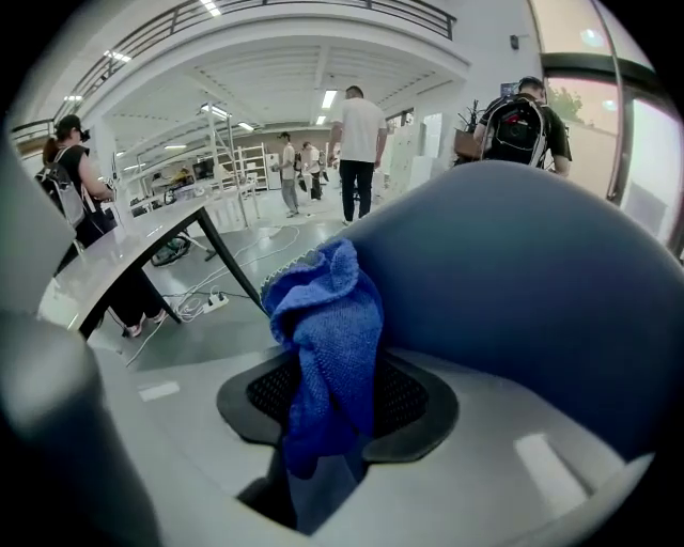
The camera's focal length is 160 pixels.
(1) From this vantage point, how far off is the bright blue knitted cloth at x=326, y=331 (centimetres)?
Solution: 7.5
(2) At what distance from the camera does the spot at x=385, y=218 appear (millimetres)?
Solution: 90
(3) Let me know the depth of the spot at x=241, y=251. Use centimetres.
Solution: 154.4
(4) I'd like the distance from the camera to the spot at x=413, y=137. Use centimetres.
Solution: 213.6
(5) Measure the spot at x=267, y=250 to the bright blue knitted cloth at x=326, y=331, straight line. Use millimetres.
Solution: 1678
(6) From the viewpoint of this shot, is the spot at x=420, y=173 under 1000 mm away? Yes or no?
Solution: no
